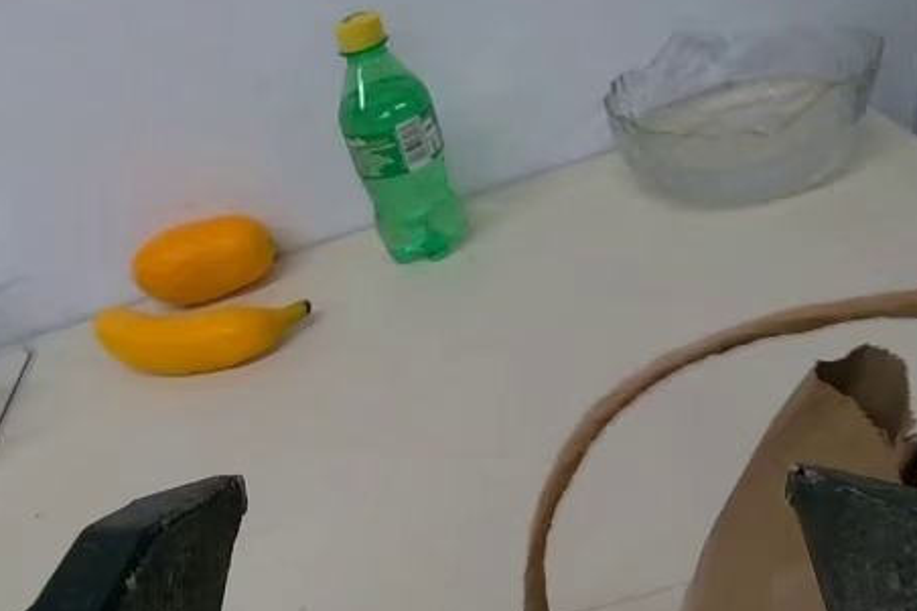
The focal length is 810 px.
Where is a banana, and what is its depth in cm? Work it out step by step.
Pixel: (212, 340)
Edges: (202, 310), (204, 369)
Size in pixels = √((204 - 202)² + (369 - 310)²) = 59 px
Real size ≈ 3.9 cm
Distance from the camera = focal length × real size / size in pixels = 810 × 3.9 / 59 = 53.5 cm
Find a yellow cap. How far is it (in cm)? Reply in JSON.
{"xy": [360, 31], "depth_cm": 48.8}
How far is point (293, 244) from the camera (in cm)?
63.7
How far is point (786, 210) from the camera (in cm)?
49.2
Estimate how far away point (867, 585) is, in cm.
8.5
